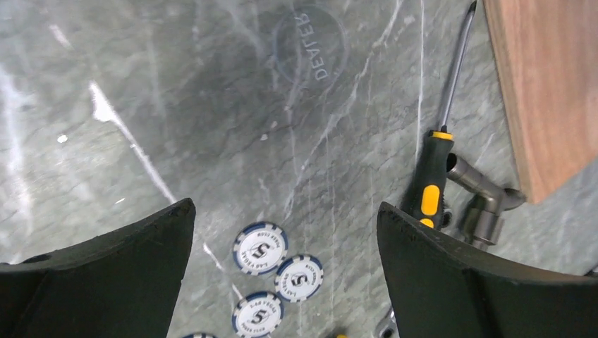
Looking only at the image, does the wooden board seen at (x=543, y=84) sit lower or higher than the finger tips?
higher
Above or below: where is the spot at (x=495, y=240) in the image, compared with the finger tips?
below
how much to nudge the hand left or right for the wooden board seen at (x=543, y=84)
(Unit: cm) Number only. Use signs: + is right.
21.5
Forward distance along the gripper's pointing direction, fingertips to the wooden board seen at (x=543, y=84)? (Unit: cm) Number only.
14.2
